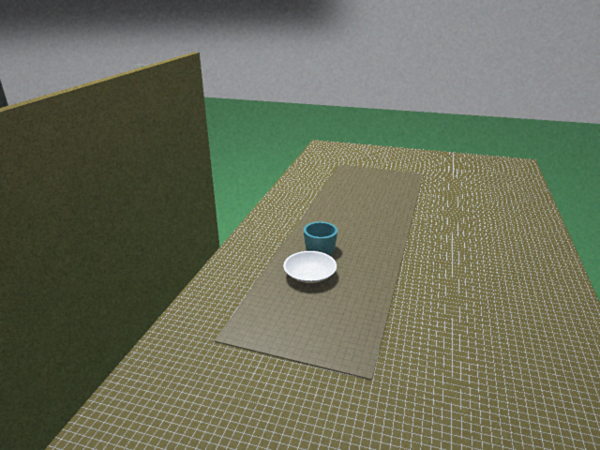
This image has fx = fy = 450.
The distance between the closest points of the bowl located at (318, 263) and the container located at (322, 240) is 1.2 cm.
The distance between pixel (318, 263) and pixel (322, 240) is 3.9 cm.
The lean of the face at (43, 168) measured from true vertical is 0 deg.
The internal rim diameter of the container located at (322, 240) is 4.9 cm.
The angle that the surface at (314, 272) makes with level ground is 0 deg.
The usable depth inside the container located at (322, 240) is 2.9 cm.
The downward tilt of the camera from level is 29 deg.
